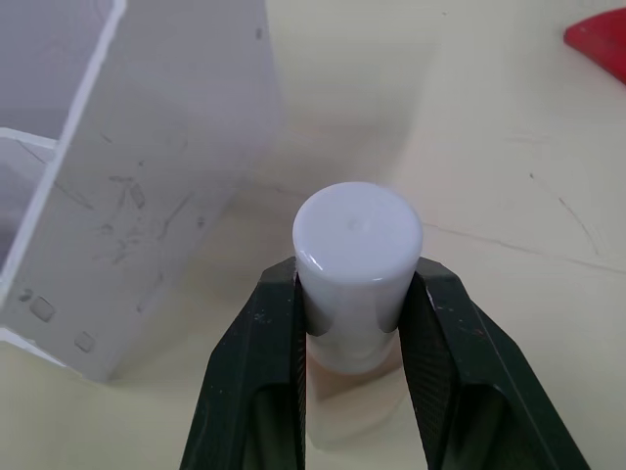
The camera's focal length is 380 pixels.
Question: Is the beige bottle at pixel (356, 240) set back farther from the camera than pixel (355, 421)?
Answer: Nope.

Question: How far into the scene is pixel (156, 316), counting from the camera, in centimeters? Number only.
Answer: 18

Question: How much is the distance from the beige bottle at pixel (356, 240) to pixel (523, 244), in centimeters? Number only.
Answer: 14

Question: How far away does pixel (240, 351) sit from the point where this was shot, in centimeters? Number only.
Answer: 6

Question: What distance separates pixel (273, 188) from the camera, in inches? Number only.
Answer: 9

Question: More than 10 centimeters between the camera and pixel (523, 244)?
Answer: Yep.

